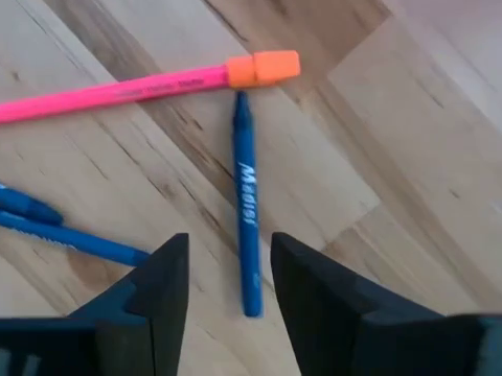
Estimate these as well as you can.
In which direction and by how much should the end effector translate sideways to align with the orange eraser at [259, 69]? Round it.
1 cm right.

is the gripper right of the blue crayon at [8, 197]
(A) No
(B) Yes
(B)

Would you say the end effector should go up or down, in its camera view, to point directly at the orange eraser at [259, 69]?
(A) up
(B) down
(A)

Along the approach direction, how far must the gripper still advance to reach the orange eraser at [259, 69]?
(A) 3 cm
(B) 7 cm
(A)

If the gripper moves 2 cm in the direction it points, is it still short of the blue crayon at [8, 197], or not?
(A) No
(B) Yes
(B)

